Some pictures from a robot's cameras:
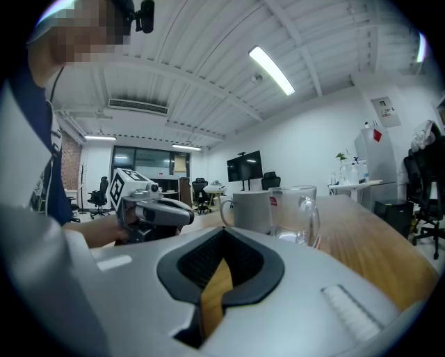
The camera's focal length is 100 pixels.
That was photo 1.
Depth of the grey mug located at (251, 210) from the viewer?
0.6 feet.
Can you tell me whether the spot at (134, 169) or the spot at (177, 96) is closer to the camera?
The spot at (177, 96) sits closer.
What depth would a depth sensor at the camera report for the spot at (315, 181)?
Maybe 6.2 feet.
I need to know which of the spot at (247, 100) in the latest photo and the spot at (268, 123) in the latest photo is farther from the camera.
My answer is the spot at (268, 123) in the latest photo.
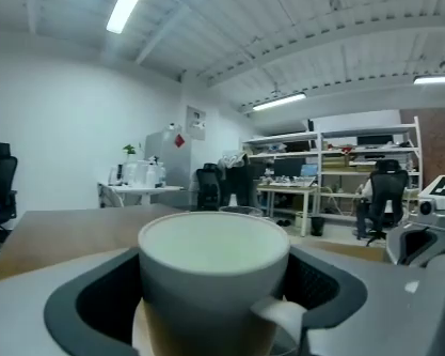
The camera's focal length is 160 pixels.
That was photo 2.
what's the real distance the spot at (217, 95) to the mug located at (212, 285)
13.2 feet or so.
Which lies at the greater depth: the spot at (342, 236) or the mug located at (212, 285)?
The spot at (342, 236) is deeper.
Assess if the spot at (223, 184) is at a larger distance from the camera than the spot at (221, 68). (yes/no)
No
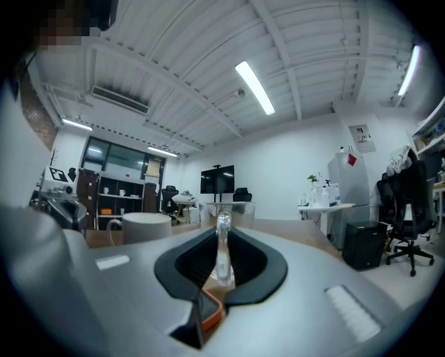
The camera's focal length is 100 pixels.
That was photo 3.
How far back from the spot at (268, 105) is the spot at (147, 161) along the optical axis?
It's 7.7 feet deeper.
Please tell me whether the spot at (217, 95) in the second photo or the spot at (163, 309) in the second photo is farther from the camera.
The spot at (217, 95) in the second photo is farther.
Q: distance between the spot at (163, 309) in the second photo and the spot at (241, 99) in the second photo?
~15.2 feet
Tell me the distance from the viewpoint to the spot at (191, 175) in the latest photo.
14.6 feet from the camera.
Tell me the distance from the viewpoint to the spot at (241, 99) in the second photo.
13.5 feet.
